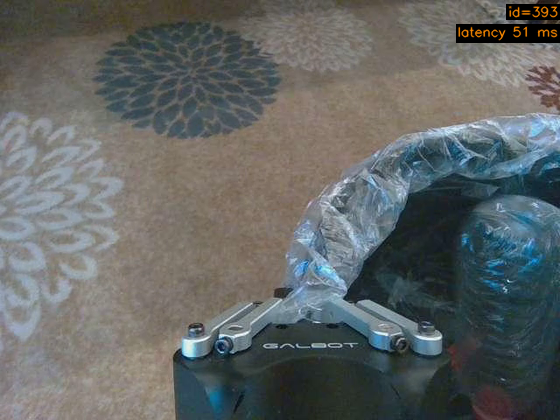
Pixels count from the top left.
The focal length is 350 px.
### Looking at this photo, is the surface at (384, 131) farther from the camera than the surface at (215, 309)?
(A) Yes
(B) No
A

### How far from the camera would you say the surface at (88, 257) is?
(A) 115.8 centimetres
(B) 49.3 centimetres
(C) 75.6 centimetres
B

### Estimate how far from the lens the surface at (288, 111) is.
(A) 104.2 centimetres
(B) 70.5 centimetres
B

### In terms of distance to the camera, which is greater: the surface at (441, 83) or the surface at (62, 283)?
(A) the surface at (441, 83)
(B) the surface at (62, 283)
A

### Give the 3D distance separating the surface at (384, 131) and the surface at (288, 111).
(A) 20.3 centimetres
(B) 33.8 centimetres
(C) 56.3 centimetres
A

